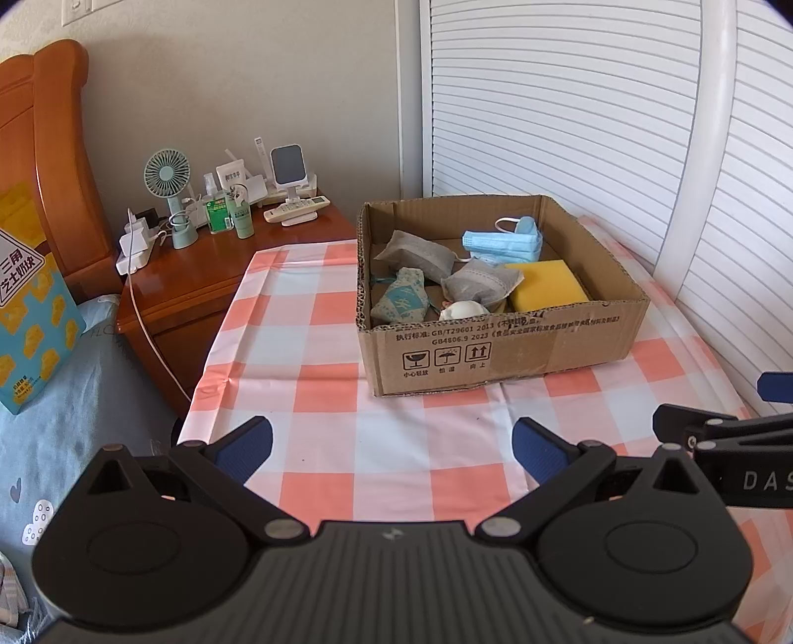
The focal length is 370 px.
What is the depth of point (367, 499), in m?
0.244
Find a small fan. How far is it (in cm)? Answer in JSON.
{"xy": [171, 194], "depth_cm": 61.5}
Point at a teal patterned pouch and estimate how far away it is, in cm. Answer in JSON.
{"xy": [399, 302], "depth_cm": 33.8}
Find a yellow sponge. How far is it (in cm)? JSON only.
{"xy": [548, 290], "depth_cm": 32.8}
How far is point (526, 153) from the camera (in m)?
0.643
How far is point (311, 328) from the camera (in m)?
0.380
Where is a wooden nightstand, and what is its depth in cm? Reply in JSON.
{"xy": [198, 278], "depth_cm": 57.6}
